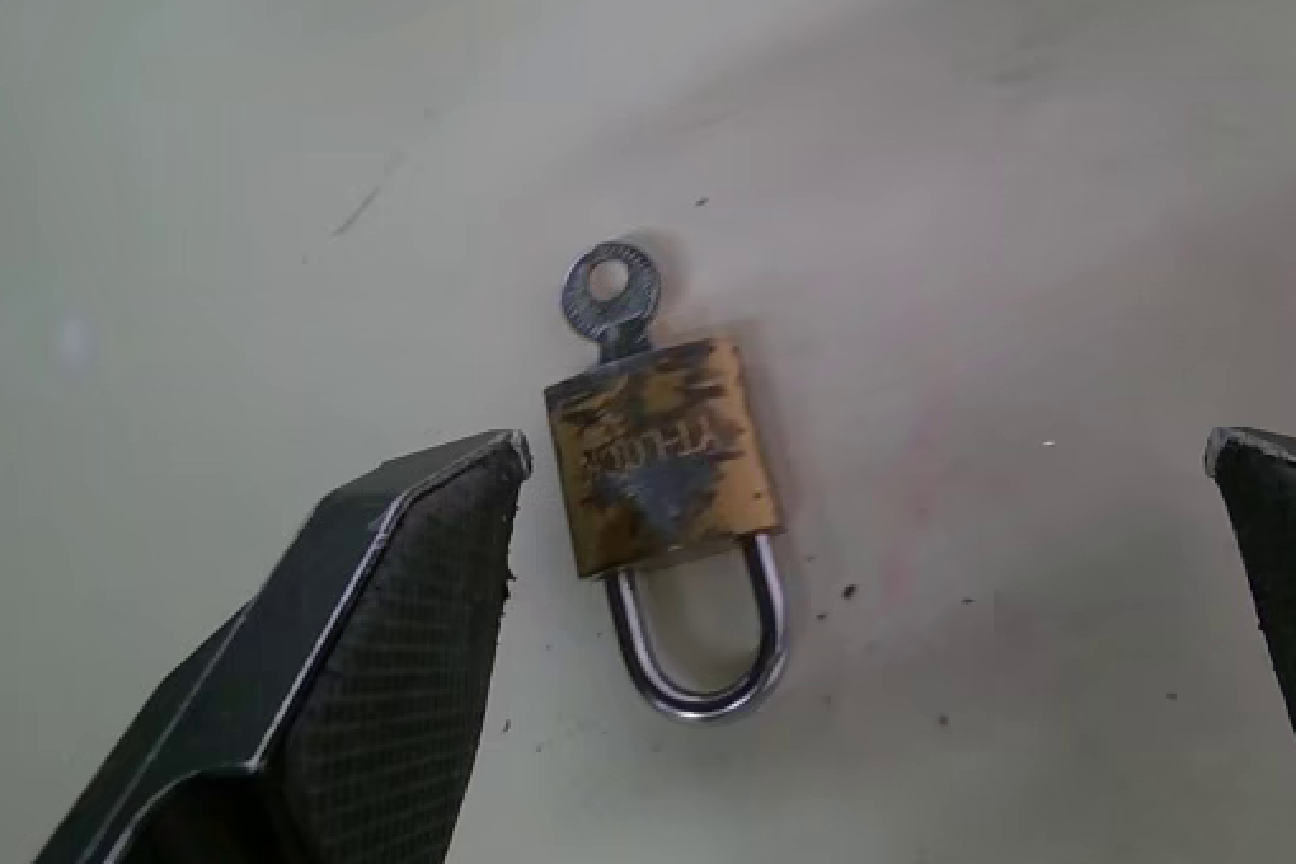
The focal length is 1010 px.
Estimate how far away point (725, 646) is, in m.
0.11
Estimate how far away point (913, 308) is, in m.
0.12
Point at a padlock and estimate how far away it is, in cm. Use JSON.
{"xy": [664, 473], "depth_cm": 11.2}
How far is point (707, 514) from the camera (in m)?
0.11
